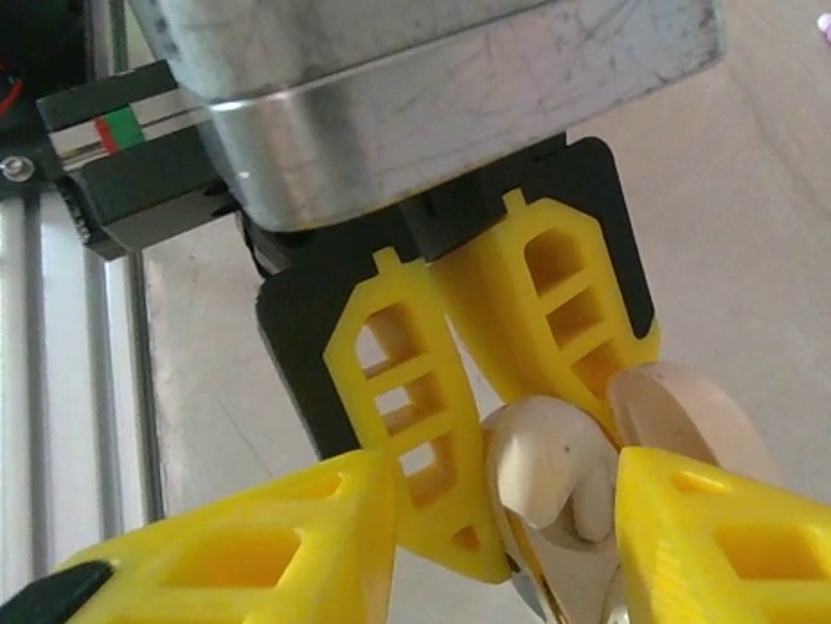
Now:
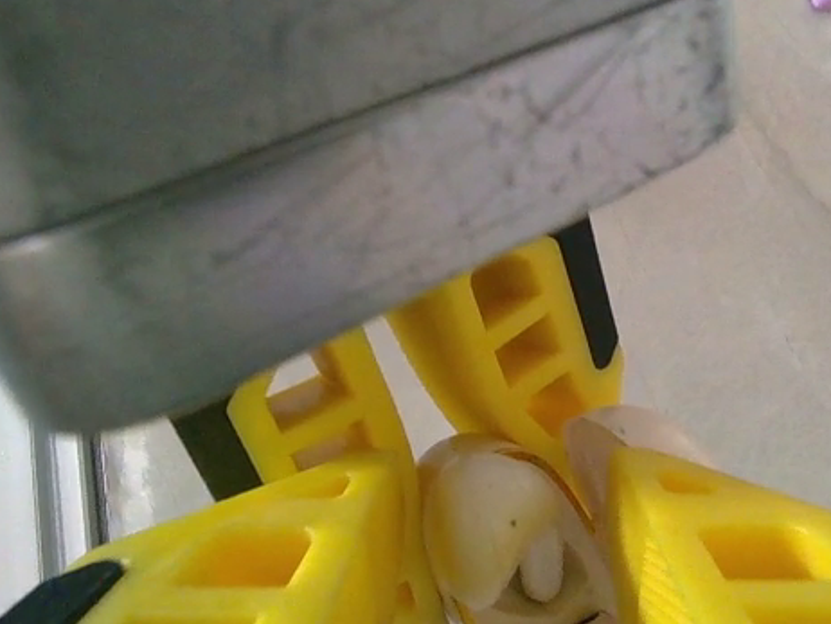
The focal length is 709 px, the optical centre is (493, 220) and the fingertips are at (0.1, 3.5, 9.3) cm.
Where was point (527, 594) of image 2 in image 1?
[579, 533]
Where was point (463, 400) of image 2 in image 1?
[514, 371]
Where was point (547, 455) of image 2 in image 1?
[593, 411]
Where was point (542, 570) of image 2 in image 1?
[592, 507]
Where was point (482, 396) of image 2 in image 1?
[536, 355]
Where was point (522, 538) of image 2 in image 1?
[575, 464]
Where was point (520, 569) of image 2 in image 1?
[573, 499]
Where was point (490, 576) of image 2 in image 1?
[548, 494]
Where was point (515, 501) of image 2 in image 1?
[568, 431]
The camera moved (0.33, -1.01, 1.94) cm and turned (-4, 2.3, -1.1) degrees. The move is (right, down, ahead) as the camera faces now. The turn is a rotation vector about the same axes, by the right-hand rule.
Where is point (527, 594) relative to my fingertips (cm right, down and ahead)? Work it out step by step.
Match in image 1: (579, 533)
Lens distortion: small
Corrected for the turn = (579, 533) rotated by (4, -2.3, 1.1) degrees = (543, 476)
Shift in y = 476 - 594 = -118 px
Pixels from centre = 476 - 220 = 256 px
Depth = (focal length · move down - pixels from centre · move ahead) / shift = (709 · (-1.01) - 256 · 1.94) / (-118) = (-716.09 - 496.64) / (-118) = -1212.73 / (-118) = 10.3 cm
Right of the camera = (x - centre x) · depth / focal length = (527 - 493) · 10.3 / 709 = 0.5 cm
Down from the camera = (y - centre y) · depth / focal length = (594 - 220) · 10.3 / 709 = 5.4 cm
Offset = (right, down, depth) - fingertips = (0.5, 5.4, 10.3) - (0.1, 3.5, 9.3) = (0.4, 1.9, 1.0) cm
Would closing now pinch that exact spot? no
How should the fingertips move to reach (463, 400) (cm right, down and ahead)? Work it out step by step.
Match in image 1: (514, 371)
Lens distortion: small
Corrected for the turn = (514, 371) rotated by (4, -2.3, 1.1) degrees = (483, 320)
Shift in y = 320 - 400 = -80 px
Pixels from centre = 320 - 220 = 100 px
Depth = (focal length · move down - pixels from centre · move ahead) / shift = (709 · (-1.01) - 100 · 1.94) / (-80) = (-716.09 - 194) / (-80) = -910.09 / (-80) = 11.4 cm
Right of the camera = (x - centre x) · depth / focal length = (463 - 493) · 11.4 / 709 = -0.5 cm
Down from the camera = (y - centre y) · depth / focal length = (400 - 220) · 11.4 / 709 = 2.9 cm
Offset = (right, down, depth) - fingertips = (-0.5, 2.9, 11.4) - (0.1, 3.5, 9.3) = (-0.6, -0.6, 2.1) cm
Would closing now pinch that exact spot? no
